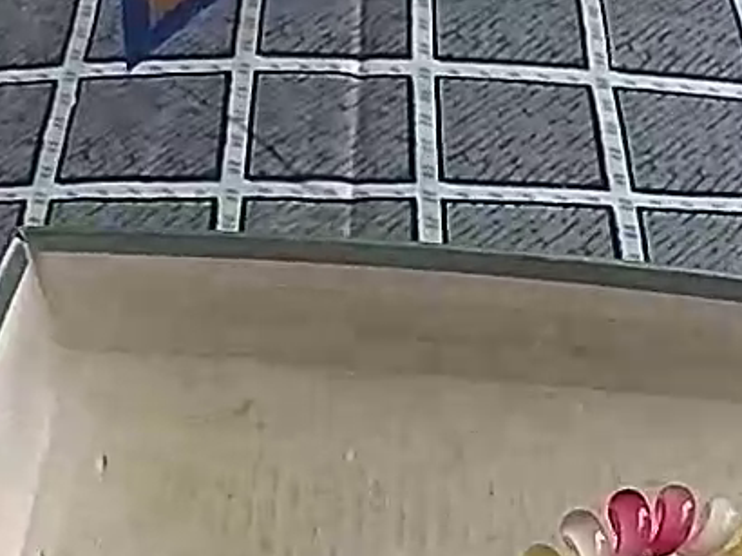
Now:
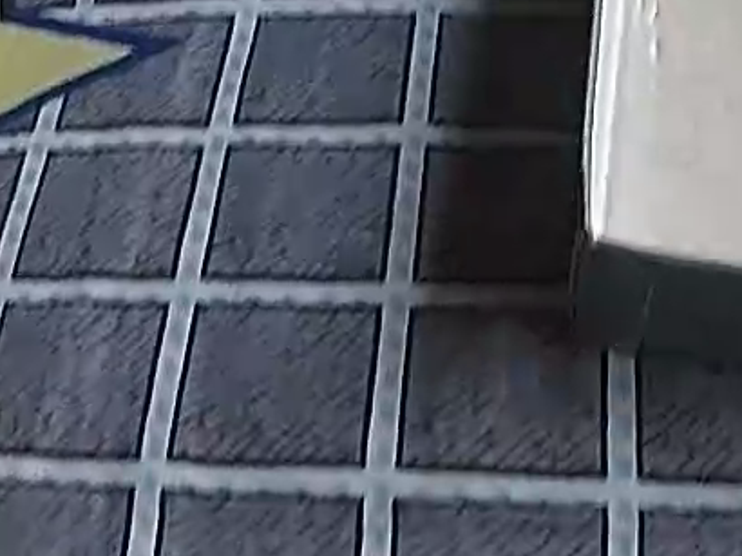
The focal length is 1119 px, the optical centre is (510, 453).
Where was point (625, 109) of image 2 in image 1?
out of view
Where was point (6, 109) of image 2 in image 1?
out of view
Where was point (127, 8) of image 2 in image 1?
out of view
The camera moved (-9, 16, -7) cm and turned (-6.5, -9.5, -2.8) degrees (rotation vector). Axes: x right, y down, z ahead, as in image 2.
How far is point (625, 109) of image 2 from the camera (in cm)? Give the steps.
Match in image 1: out of view, so can't triangulate
Depth by eye ≈ 22.7 cm
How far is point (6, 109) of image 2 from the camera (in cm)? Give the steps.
Match in image 1: out of view, so can't triangulate
Depth by eye ≈ 23.3 cm
